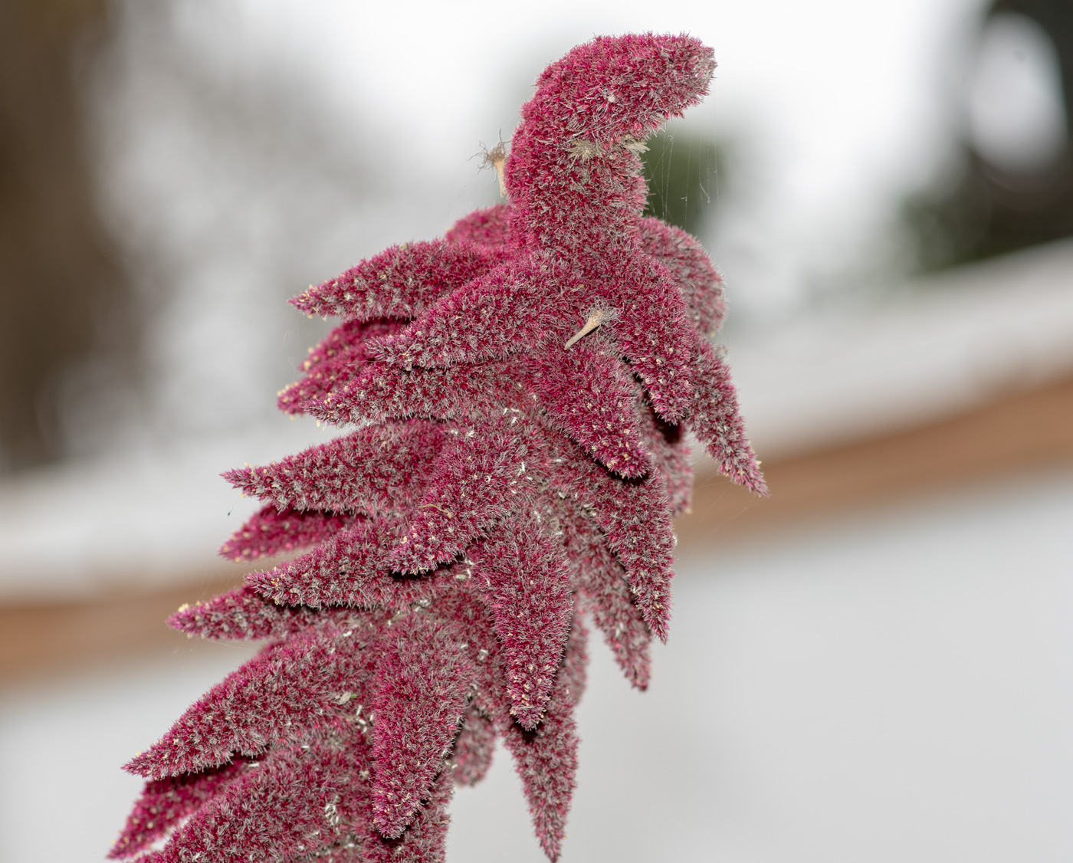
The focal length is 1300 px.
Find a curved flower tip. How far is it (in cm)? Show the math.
Location: (621, 87)
Edges: (523, 115), (713, 61)
Apparent size = sqrt((713 - 523)^2 + (115 - 61)^2) = 198 px
Real size ≈ 4.0 cm
Distance from the camera = focal length * real size / apparent size = 1300 * 4.0 / 198 = 26.3 cm
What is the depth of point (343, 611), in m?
0.276
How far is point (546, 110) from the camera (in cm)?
26.7
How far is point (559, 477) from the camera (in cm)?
27.1
